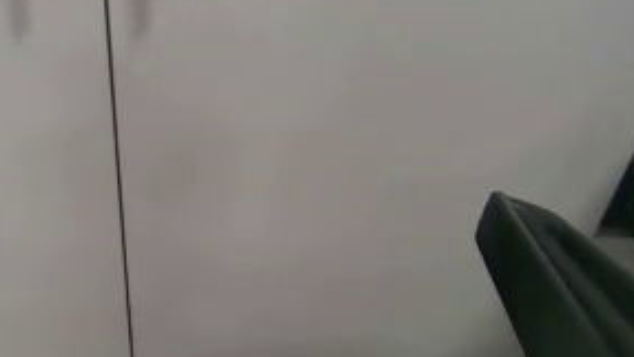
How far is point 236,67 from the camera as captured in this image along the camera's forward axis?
1.781 ft

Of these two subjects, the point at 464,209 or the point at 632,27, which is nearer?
the point at 632,27

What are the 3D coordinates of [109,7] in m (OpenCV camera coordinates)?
(-0.142, -0.118, 0.497)

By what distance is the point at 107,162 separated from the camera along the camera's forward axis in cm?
57.2

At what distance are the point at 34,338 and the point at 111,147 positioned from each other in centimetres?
24.9

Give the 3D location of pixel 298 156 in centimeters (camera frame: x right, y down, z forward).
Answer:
(-1.7, -1.7, 59.9)

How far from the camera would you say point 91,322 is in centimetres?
68.1

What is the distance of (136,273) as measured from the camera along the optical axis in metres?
0.650

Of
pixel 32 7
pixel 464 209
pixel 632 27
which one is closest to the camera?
pixel 32 7

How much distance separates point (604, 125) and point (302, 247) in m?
0.255

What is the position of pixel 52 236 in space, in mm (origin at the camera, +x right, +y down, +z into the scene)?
(-231, 49, 609)

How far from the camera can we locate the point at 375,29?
545 millimetres

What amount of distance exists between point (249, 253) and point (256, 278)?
0.109ft

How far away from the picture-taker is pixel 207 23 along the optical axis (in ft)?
1.697

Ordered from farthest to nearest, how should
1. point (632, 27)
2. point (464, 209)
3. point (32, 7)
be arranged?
point (464, 209), point (632, 27), point (32, 7)

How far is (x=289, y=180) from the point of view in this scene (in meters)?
0.614

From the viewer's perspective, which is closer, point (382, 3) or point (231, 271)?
point (382, 3)

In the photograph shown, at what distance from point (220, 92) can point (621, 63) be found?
294mm

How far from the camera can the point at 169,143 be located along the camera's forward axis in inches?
22.48

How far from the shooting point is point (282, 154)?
59.7 cm

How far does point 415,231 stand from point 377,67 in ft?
0.563

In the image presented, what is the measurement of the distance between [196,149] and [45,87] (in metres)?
0.127
